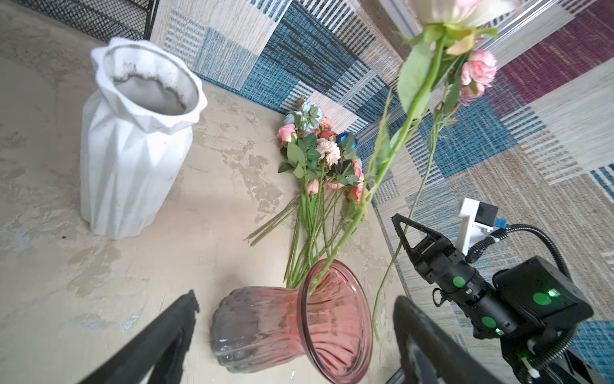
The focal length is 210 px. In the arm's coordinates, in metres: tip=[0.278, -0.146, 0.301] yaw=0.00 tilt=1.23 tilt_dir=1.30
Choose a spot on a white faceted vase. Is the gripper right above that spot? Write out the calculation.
White faceted vase: pixel (141, 111)
Going straight down, the gripper lands at: (150, 349)
Offset right in the image ≈ -0.091 m
Offset up in the image ≈ 0.104 m
Image right, in the arm's axes = (cos(yaw), sin(yaw)) = (cos(0.00), sin(0.00)) = (1.000, 0.000)
Image up, in the arm's axes = (-sin(yaw), cos(yaw)) = (0.000, 1.000)
Move = offset right · image right + offset up · image up = -0.091 · (1.000, 0.000) + 0.104 · (0.000, 1.000) = (-0.091, 0.104) m
New position = tip + move = (0.278, -0.146) + (-0.091, 0.104) = (0.187, -0.042) m
Distance to move = √((-0.091)² + 0.104²) = 0.138 m
Lined up (within 0.02 m)? 0.138 ≥ 0.02, so no
